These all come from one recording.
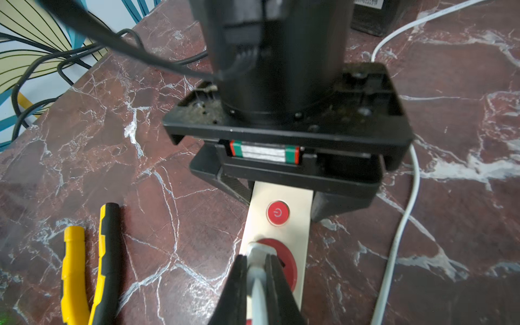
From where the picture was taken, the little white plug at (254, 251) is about 10 centimetres away.
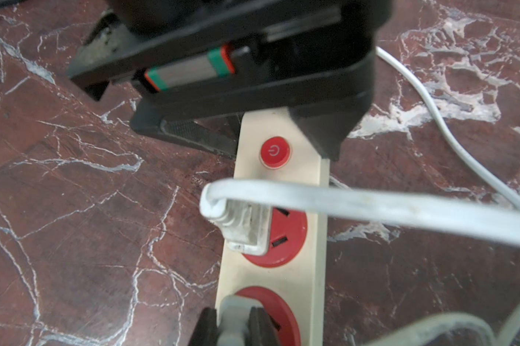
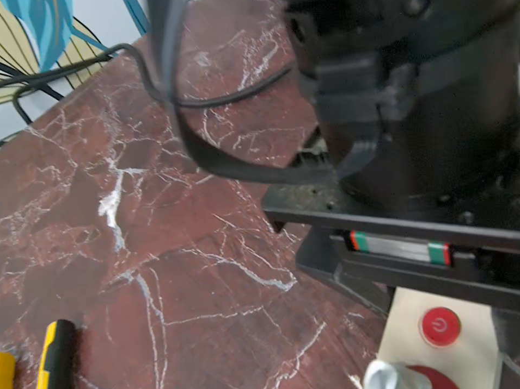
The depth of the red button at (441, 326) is 16 centimetres.
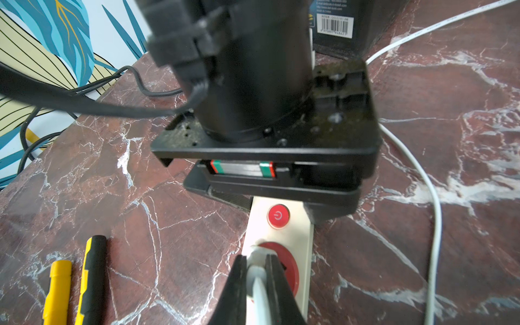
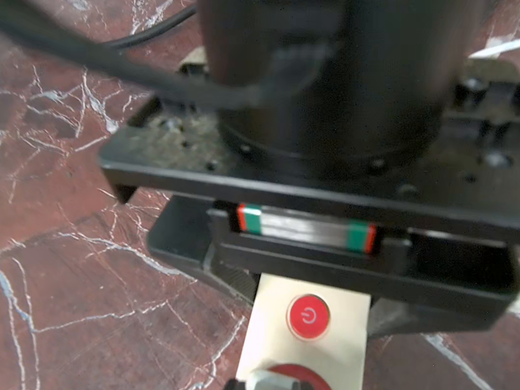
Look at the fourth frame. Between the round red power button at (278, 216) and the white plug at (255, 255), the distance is 4 centimetres.
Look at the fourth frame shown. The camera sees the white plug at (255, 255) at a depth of 10 centimetres.
